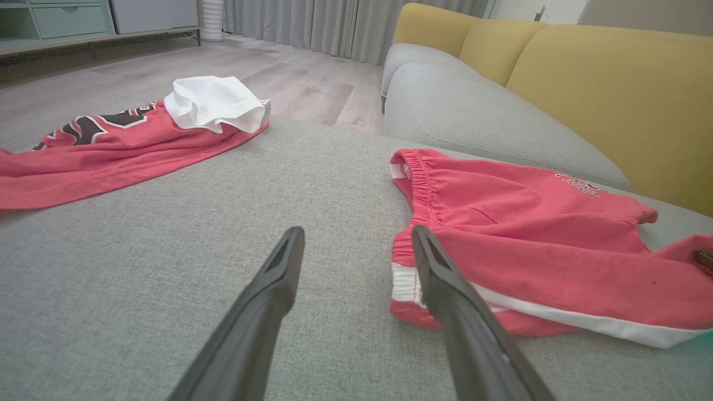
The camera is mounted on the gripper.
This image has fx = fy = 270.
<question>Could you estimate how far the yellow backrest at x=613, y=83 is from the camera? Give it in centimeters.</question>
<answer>about 78.4 cm</answer>
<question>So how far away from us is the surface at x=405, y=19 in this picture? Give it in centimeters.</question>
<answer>about 239.2 cm</answer>
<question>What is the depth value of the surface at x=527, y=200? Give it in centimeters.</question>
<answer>about 26.9 cm</answer>
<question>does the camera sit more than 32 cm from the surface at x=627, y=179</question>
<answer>yes</answer>
